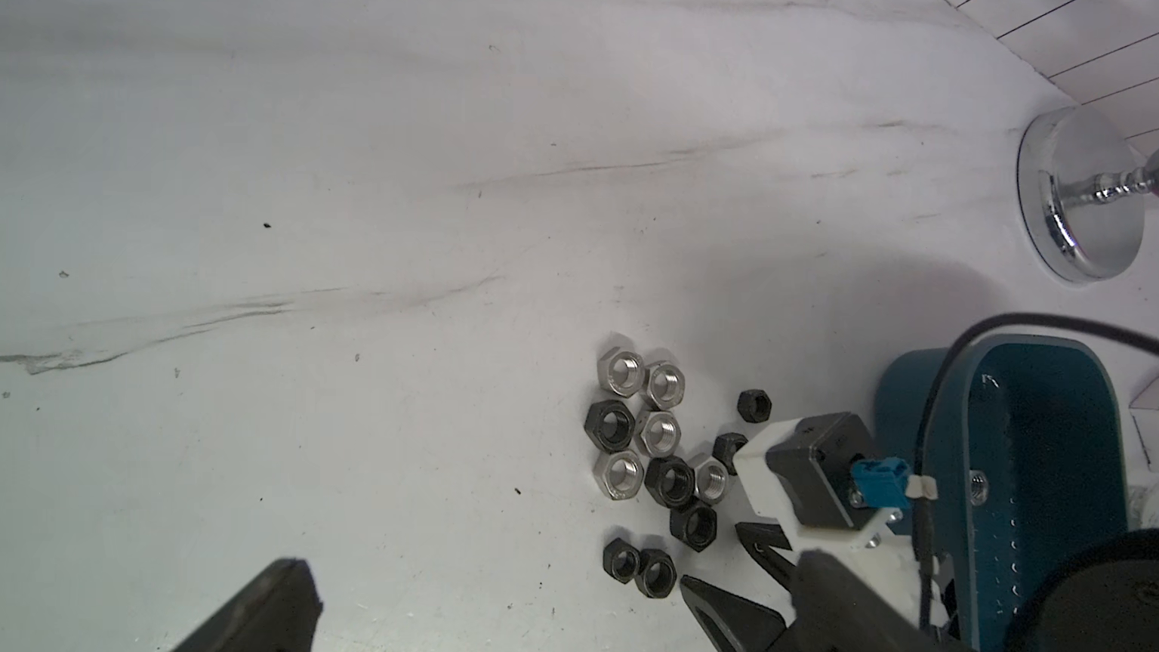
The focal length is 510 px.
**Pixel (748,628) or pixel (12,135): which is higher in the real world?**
Of pixel (748,628) and pixel (12,135), pixel (748,628) is higher.

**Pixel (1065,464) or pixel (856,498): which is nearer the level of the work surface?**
Of pixel (1065,464) and pixel (856,498), pixel (1065,464) is lower.

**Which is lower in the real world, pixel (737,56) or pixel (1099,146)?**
Of pixel (737,56) and pixel (1099,146), pixel (737,56) is lower.

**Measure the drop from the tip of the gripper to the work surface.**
The tool tip's height over the work surface is 0.162 m.

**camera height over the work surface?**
The camera is 0.255 m above the work surface.

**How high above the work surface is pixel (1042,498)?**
Measured up from the work surface, pixel (1042,498) is at 0.029 m.

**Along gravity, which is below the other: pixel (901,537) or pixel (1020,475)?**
The one that's lower is pixel (1020,475).

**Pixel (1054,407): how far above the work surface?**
Pixel (1054,407) is 0.042 m above the work surface.

